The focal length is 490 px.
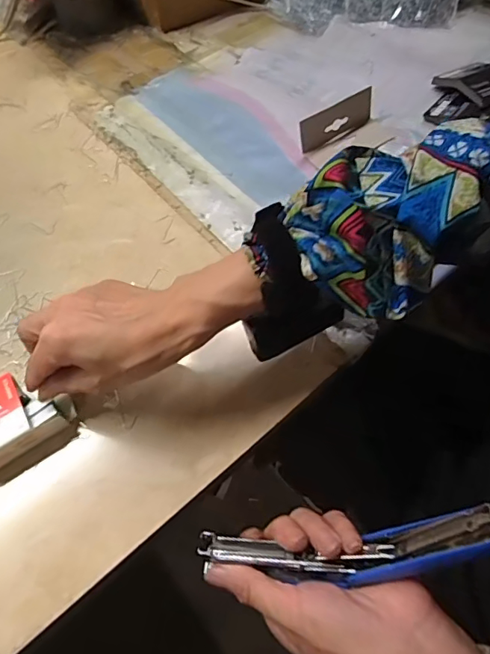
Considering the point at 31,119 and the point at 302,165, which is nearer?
the point at 302,165

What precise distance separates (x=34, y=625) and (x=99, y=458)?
10.1 cm

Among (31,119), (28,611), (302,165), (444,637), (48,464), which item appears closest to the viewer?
(444,637)

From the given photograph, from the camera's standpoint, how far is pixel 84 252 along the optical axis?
0.46 meters

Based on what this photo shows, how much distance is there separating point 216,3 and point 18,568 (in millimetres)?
671

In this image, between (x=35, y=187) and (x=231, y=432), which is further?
(x=35, y=187)

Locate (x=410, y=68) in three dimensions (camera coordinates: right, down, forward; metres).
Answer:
(0.203, -0.322, 0.560)

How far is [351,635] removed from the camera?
29.2 cm

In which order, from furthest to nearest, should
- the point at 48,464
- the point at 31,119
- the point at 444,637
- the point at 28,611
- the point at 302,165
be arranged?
the point at 31,119, the point at 302,165, the point at 48,464, the point at 28,611, the point at 444,637

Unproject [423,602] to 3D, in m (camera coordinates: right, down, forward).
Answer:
(0.098, 0.145, 0.304)

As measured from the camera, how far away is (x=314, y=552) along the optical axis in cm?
32.7

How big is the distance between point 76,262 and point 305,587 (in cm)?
31.9

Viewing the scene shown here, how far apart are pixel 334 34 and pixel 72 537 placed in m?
0.64

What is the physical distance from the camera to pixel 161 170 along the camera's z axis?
0.51 meters

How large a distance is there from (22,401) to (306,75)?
48.1 centimetres

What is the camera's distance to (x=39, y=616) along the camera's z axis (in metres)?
0.34

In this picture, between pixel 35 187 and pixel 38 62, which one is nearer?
pixel 35 187

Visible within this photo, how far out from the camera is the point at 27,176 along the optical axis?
517 millimetres

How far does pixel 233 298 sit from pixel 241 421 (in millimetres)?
121

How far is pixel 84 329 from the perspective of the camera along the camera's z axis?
31.0 cm

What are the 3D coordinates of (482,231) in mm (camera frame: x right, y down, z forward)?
(140, -60, 287)

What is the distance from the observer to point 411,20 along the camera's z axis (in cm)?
60.7

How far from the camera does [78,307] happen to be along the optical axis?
31.9 centimetres
